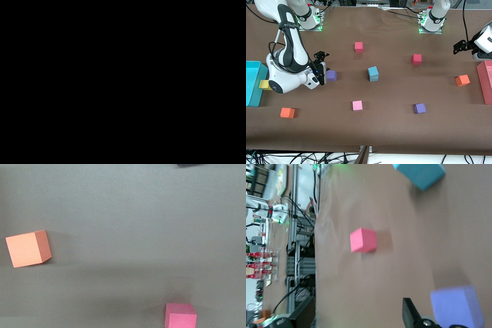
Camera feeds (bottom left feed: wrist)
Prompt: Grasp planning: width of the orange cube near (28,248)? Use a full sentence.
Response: For the orange cube near (28,248), the width is 79 mm.

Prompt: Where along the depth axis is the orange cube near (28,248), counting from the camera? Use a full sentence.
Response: From where the picture was taken, the orange cube near (28,248) is about 469 mm away.

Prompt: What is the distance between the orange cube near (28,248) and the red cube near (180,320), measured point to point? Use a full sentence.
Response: From the orange cube near (28,248) to the red cube near (180,320) it is 341 mm.

